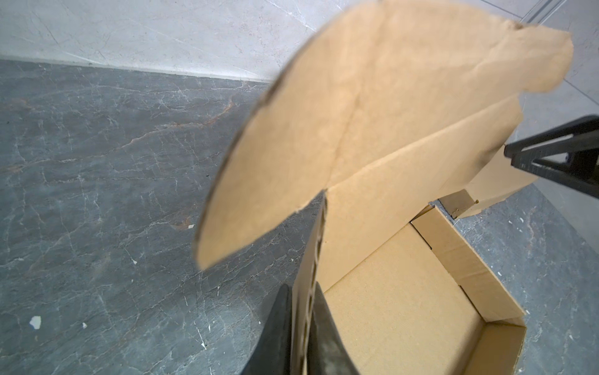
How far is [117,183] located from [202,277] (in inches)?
5.83

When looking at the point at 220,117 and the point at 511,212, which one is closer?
the point at 220,117

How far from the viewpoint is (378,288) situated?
273mm

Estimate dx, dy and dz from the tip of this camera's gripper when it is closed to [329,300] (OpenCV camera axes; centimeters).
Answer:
(3.6, 8.2, 14.8)

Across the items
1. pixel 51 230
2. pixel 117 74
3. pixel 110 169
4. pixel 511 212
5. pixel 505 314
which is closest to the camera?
pixel 51 230

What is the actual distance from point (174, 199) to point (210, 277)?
10.1 cm

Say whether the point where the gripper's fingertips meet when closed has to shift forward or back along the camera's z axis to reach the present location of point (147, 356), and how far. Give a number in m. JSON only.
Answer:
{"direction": "forward", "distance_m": 0.089}

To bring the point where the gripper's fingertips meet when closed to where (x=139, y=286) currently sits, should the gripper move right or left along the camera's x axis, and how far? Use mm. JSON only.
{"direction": "left", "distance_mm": 156}

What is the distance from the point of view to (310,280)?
0.072 metres

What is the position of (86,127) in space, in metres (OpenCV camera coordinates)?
(-0.278, -0.061, 0.274)

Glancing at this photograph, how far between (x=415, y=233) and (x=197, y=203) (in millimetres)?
331

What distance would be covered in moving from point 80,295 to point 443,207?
1.729 ft

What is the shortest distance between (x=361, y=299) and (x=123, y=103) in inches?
16.39

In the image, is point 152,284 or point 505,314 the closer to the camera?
point 152,284

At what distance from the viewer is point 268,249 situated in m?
0.262

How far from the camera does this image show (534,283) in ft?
1.231

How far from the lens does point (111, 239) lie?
0.720 ft

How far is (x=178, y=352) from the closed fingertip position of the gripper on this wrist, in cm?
17.5

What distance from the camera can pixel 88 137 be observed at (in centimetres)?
26.7

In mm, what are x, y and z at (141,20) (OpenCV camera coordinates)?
(-247, -230, 329)

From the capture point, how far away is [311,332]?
0.209 feet

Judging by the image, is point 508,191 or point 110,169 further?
point 508,191

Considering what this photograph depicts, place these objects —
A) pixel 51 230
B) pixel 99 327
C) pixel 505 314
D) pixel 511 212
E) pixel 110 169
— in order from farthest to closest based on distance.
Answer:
pixel 511 212
pixel 505 314
pixel 110 169
pixel 51 230
pixel 99 327

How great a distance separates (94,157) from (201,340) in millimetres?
238

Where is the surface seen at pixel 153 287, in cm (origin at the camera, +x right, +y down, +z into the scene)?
(-14.5, 10.3, 20.9)

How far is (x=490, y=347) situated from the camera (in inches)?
10.42

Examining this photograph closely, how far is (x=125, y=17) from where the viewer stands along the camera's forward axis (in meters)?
0.319
